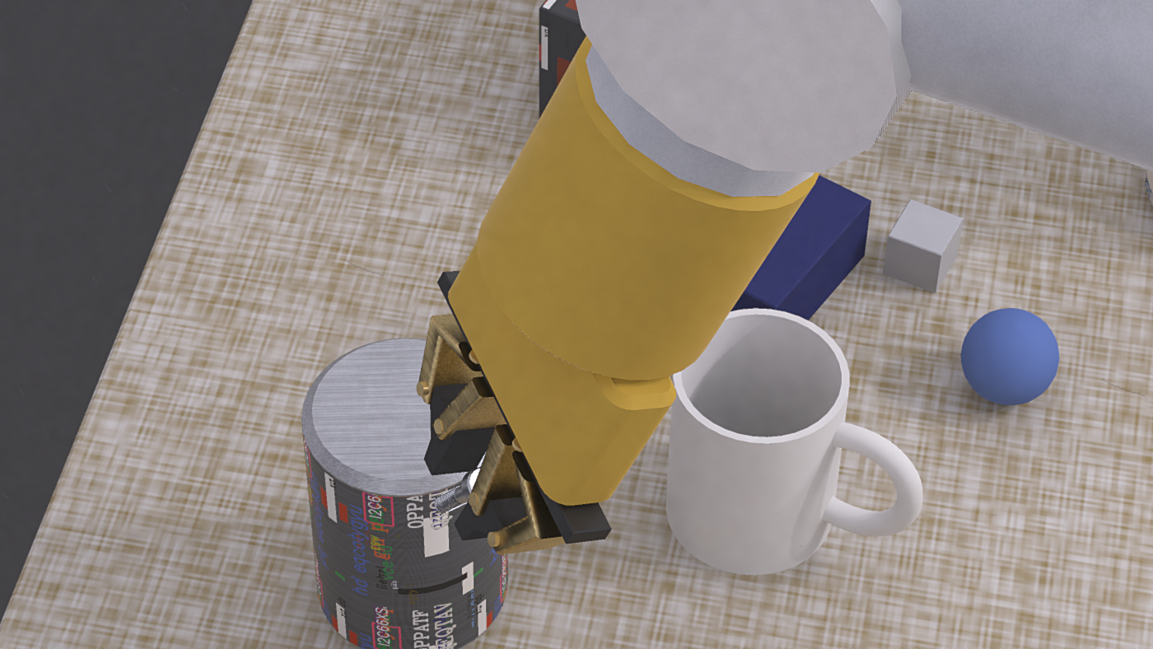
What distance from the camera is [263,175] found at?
1294mm

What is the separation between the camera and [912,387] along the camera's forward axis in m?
1.218

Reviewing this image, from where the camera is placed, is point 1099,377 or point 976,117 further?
point 976,117

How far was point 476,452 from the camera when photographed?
92.5cm

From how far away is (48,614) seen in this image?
3.732 feet

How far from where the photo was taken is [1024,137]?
1.314m

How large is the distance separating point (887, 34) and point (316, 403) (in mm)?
410

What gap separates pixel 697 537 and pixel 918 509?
0.088 m

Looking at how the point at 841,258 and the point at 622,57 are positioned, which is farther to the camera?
the point at 841,258

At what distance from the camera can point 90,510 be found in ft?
3.842

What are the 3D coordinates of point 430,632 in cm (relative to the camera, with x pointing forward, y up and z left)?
(110.8, -11.6, 5.5)

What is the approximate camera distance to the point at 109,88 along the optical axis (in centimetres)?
240.8

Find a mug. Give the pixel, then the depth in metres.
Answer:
[771, 479], 1.108 metres

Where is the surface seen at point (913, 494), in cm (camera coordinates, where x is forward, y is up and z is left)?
(111.2, -6.4, -12.7)

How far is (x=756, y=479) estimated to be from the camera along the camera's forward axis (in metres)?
1.108

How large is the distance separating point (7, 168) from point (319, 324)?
3.835 ft

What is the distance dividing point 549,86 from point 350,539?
29.0 cm

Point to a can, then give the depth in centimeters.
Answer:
(389, 512), 105.1 centimeters

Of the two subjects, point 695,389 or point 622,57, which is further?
point 695,389
